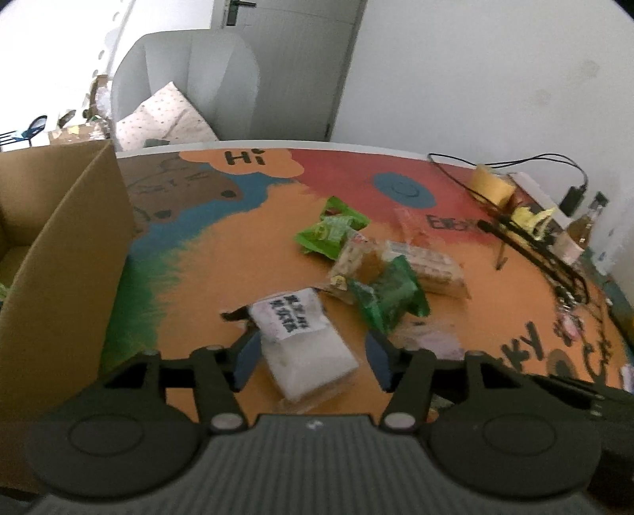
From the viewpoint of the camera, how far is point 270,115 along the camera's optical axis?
171.4 centimetres

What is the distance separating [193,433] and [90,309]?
12.2 centimetres

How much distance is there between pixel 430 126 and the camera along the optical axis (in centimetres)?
105.4

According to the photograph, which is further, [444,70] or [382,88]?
[382,88]

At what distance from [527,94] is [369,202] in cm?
77.8

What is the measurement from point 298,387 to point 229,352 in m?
0.066

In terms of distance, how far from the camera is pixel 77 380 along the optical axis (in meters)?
0.102

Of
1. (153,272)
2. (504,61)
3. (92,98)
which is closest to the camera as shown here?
(153,272)

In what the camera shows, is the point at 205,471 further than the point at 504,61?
No

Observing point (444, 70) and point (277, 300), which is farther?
point (444, 70)

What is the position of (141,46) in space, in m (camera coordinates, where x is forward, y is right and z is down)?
(0.602, -0.533, -0.678)

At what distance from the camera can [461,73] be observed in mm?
829

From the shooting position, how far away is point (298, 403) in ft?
0.503

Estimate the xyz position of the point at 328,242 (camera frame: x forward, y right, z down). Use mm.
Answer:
(250, 12, -19)

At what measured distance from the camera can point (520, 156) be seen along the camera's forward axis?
697 millimetres

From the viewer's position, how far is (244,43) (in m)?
0.707

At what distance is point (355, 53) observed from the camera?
1472mm

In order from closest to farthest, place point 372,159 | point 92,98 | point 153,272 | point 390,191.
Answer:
point 153,272
point 390,191
point 372,159
point 92,98

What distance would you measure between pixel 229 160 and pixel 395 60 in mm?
1301

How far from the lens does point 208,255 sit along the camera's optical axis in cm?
23.4

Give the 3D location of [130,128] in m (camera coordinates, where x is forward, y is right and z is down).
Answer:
(0.661, -0.529, -0.394)

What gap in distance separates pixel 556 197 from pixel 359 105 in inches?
49.61

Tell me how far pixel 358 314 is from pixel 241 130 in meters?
0.780
